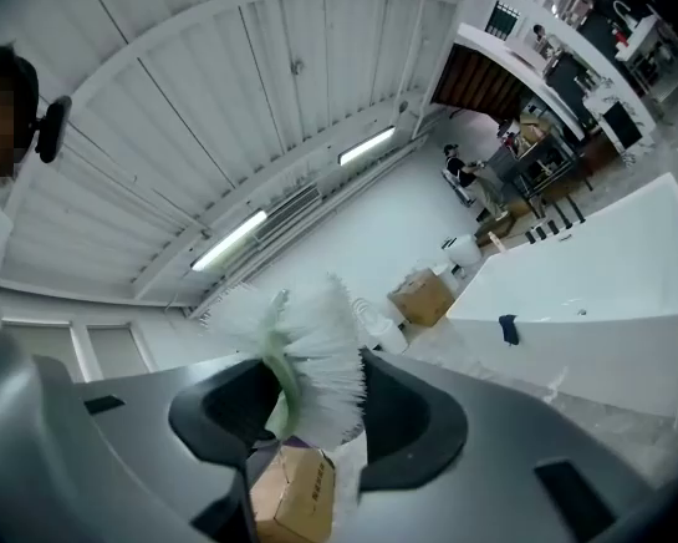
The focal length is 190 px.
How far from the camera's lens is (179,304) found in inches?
89.87

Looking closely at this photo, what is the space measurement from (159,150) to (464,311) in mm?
2502

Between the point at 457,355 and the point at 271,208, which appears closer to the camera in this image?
the point at 457,355

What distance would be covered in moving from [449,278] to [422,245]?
0.88 meters

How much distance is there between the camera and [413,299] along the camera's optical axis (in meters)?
2.54

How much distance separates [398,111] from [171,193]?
9.740 ft

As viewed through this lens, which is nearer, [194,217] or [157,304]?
[194,217]

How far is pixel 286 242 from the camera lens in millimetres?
2921

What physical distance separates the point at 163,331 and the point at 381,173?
4.63 meters

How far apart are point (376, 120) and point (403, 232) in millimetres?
2010

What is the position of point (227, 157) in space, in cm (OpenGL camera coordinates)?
(-104.2, 107.3, -139.9)

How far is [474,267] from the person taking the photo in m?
2.96

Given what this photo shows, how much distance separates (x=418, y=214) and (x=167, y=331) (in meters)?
4.73

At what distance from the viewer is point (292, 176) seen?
2334mm

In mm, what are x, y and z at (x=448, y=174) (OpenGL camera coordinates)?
(2075, 1743, -3021)

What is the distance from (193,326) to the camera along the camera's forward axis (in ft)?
8.47

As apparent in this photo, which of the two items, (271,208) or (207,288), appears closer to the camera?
(271,208)

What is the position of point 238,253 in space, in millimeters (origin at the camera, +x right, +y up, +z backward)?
(-1617, 277, -2750)

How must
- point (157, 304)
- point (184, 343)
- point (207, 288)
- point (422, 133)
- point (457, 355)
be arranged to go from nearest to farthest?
point (457, 355) → point (157, 304) → point (184, 343) → point (207, 288) → point (422, 133)

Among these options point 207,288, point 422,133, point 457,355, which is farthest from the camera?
point 422,133

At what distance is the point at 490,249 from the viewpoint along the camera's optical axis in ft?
9.50

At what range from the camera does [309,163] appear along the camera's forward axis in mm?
2340

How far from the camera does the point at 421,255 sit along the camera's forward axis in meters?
3.42
